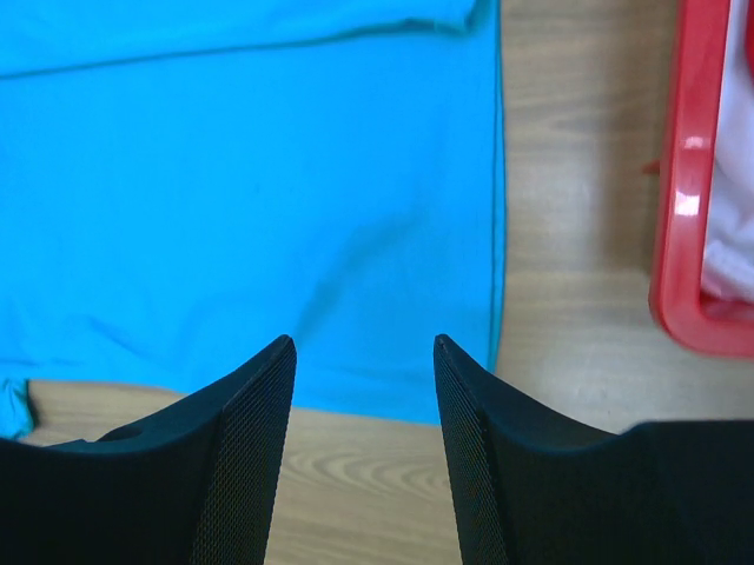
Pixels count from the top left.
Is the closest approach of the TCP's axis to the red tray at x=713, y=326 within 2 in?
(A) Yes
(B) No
B
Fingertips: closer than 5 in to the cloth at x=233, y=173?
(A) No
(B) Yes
A
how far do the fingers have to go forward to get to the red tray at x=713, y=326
1.2 cm
